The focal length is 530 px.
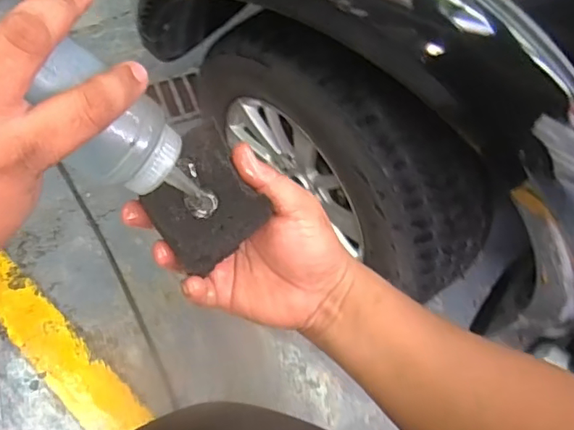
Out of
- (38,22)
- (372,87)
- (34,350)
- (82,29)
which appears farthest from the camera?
(82,29)

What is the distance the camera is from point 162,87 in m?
1.702

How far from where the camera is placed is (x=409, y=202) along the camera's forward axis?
94.9 cm

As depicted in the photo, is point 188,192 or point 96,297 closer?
point 188,192

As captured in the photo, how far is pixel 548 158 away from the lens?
867mm

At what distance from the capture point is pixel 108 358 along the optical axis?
1.374 metres

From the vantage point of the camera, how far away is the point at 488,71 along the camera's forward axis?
33.12 inches

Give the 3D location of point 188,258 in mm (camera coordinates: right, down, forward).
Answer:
(-65, 29, 340)

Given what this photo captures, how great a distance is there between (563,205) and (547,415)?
599mm

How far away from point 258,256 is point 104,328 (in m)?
1.151

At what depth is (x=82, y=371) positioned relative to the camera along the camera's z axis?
134.8cm

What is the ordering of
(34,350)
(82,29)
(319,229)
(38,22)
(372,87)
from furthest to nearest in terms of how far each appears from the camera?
1. (82,29)
2. (34,350)
3. (372,87)
4. (319,229)
5. (38,22)

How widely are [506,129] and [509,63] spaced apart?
113 millimetres

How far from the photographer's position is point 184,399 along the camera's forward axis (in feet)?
4.428

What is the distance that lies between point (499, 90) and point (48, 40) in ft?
2.476

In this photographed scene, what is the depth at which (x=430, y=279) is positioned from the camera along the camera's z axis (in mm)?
1059

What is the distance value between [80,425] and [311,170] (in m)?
0.890

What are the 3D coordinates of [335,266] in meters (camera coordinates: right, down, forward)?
(0.033, 0.037, 0.382)

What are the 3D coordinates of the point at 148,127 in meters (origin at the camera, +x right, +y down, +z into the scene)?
(-0.078, -0.048, 0.291)

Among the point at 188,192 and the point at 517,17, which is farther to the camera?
the point at 517,17

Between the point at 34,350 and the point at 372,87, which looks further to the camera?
the point at 34,350

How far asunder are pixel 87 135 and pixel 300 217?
0.165 meters

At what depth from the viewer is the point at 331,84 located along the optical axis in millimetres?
962
